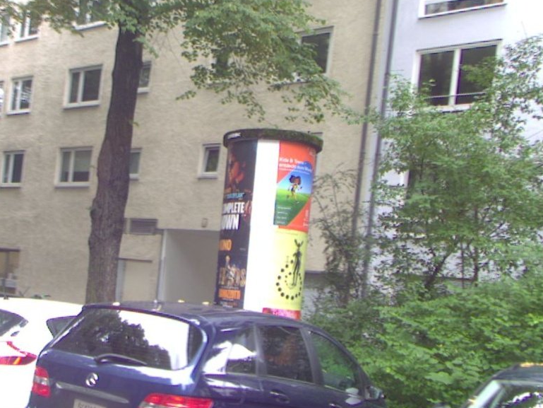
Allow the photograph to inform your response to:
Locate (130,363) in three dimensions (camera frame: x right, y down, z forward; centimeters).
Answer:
(-91, 99, 442)

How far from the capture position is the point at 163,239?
71.5 ft

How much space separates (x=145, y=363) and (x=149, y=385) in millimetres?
840

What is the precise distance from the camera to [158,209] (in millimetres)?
22043

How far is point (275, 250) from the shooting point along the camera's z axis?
1042 centimetres

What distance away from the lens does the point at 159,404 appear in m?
4.28

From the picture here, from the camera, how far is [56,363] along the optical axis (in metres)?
4.79

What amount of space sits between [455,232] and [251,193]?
2.82 m

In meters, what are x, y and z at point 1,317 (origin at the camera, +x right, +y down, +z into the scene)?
(-2.52, 1.00, 6.17)

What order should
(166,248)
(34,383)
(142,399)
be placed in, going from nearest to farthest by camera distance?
(142,399) → (34,383) → (166,248)

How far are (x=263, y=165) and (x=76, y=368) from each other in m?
6.23

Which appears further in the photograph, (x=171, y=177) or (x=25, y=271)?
(x=25, y=271)

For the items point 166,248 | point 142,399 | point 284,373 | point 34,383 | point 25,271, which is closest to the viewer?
point 142,399

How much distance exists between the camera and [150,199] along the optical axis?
22.3 meters

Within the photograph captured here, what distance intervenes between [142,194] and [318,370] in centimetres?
1748

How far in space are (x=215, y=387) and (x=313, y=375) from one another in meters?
1.43

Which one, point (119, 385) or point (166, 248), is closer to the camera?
point (119, 385)

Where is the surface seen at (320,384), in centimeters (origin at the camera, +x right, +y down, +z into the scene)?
(39, 137, 558)

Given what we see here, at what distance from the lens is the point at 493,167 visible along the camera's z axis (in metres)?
9.44

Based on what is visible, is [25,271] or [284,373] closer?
[284,373]

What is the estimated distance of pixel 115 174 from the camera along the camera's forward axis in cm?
1204

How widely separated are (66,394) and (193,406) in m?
1.06

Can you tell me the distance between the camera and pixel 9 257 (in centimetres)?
2598
